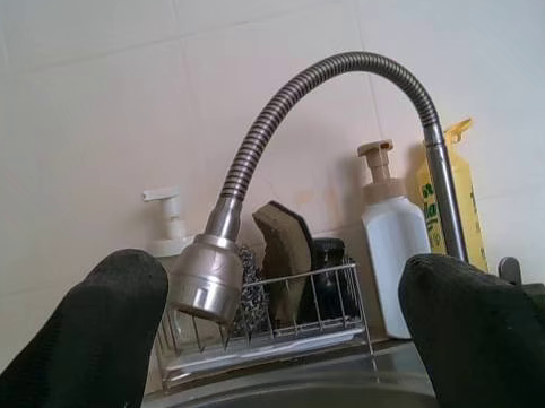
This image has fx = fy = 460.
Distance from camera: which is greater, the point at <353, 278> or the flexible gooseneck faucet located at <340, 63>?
The point at <353, 278>.

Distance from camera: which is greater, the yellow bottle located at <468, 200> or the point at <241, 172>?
The yellow bottle located at <468, 200>.

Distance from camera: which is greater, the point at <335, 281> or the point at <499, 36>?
The point at <499, 36>.

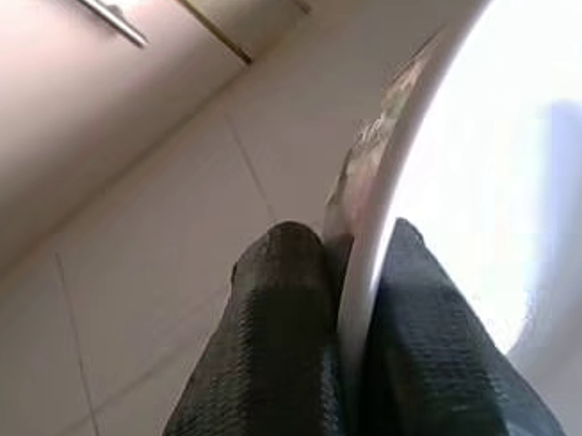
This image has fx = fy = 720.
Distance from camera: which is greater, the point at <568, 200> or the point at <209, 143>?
The point at <209, 143>.

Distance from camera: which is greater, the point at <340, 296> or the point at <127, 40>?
The point at <127, 40>.

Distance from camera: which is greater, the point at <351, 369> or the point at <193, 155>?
The point at <193, 155>.

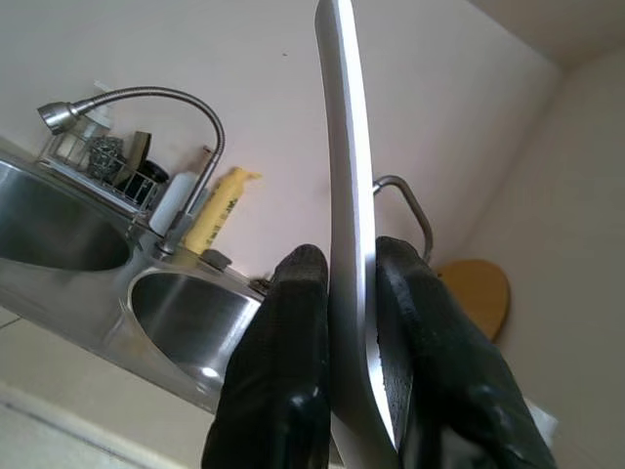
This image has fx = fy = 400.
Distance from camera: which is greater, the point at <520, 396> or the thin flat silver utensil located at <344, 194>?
The thin flat silver utensil located at <344, 194>.

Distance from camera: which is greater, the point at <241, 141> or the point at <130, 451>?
The point at <241, 141>.

